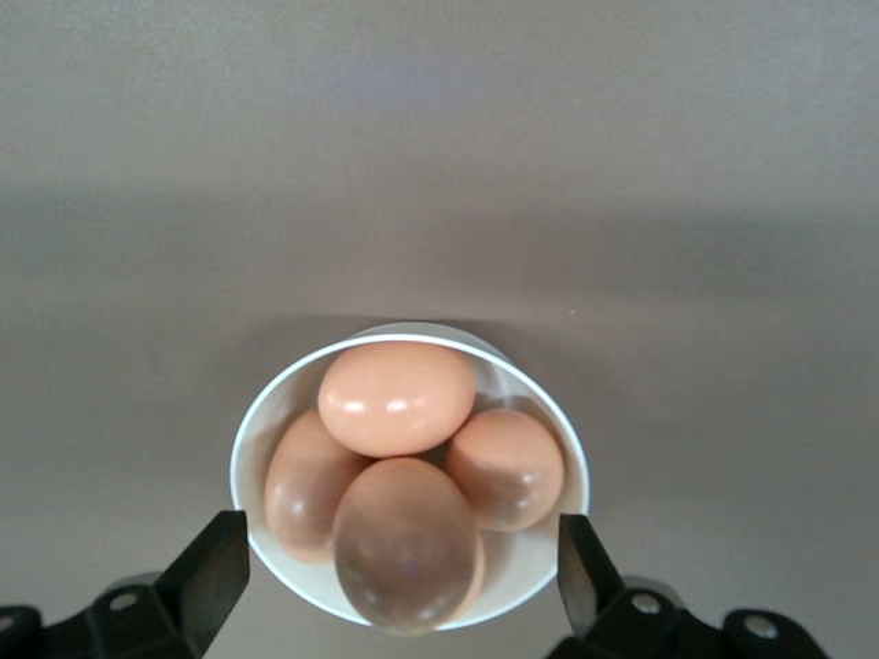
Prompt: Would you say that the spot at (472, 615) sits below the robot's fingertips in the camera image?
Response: Yes.

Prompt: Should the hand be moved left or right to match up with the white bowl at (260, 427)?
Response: Looks like left.

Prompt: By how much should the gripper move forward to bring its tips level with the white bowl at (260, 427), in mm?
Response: About 19 millimetres along the axis.

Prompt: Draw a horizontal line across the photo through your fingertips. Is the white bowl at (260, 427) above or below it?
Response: The white bowl at (260, 427) appears above the fingertips in the photo.

